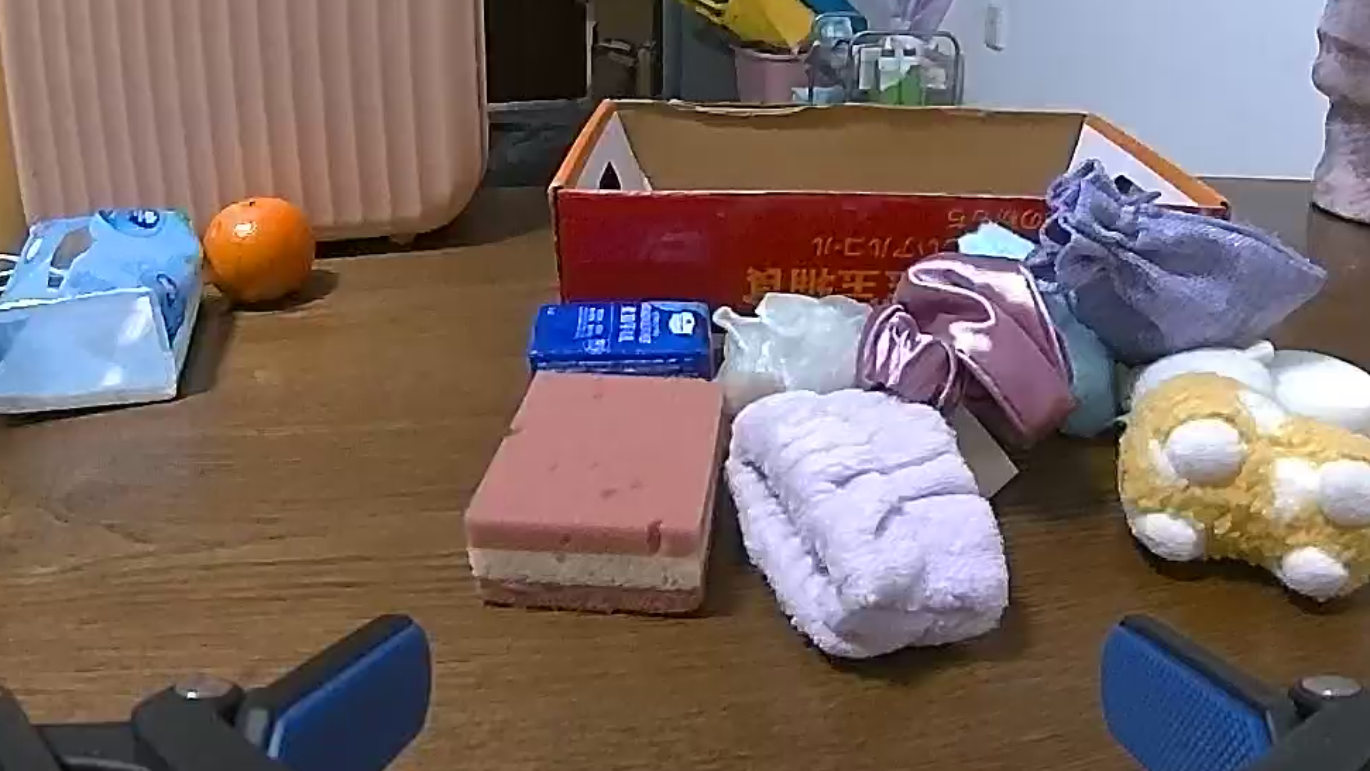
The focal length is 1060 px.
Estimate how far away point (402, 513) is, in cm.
34.6
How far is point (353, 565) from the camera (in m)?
0.317
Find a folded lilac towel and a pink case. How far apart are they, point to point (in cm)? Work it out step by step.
Folded lilac towel: at (868, 526), depth ≈ 27.3 cm
Pink case: at (247, 45), depth ≈ 51.9 cm
Gap across the image ≈ 38.5 cm
Depth gap = 51.9 − 27.3 = 24.6 cm
Distance = √(gap across the image² + depth gap²) = √(38.5² + 24.6²) = 45.7 cm
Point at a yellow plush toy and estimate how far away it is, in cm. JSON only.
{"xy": [1270, 497], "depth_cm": 29.8}
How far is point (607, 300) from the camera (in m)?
0.451
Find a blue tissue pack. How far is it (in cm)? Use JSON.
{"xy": [85, 314], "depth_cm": 38.5}
